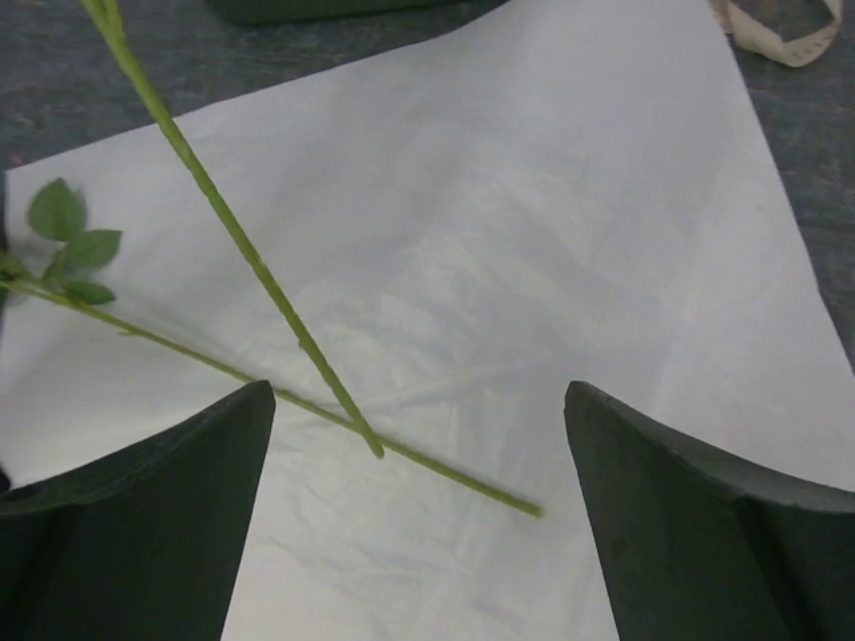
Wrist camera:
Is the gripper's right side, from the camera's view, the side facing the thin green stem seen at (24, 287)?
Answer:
no
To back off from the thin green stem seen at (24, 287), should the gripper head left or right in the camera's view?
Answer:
right
